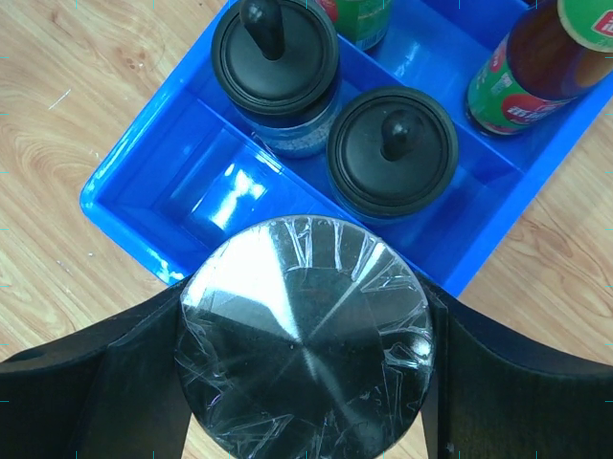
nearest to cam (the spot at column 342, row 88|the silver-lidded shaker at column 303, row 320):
the silver-lidded shaker at column 303, row 320
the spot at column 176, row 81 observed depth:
230 mm
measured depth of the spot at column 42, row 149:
327 mm
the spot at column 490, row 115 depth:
258 mm
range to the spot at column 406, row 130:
151 mm
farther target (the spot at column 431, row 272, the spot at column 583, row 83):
the spot at column 431, row 272
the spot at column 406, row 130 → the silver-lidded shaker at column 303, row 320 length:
84 mm
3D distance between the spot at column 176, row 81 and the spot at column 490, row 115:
193 mm
